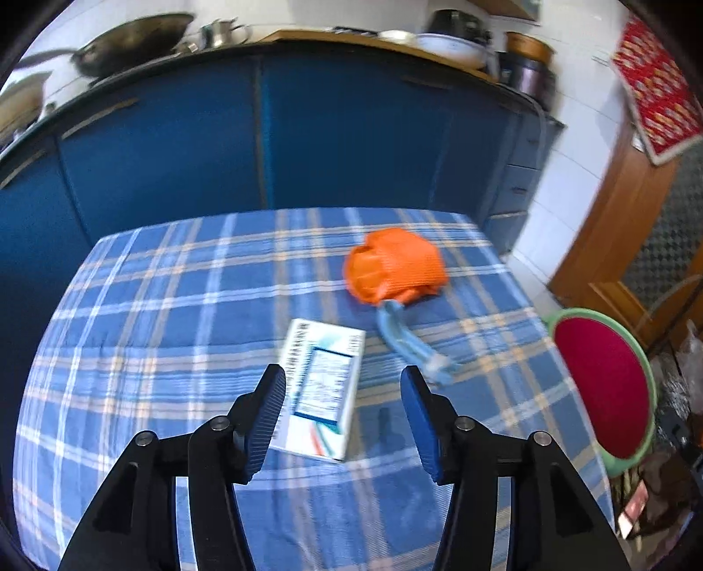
[INFO] sensor-to-pixel x=167, y=218 distance: 423 millimetres
[INFO] pixel x=513, y=250 distance from viewpoint: 1266 millimetres
[INFO] Euclidean distance pixel x=293, y=466 to pixel x=295, y=345: 78 millimetres
[INFO] camera depth of pixel x=256, y=166: 448 millimetres
[INFO] deeper of pixel x=293, y=466 and pixel x=319, y=340: pixel x=319, y=340
[INFO] measured depth of pixel x=513, y=374: 185 millimetres
[INFO] pixel x=295, y=345 z-depth: 174 millimetres
[INFO] real distance pixel x=167, y=218 to pixel x=256, y=166: 200 millimetres
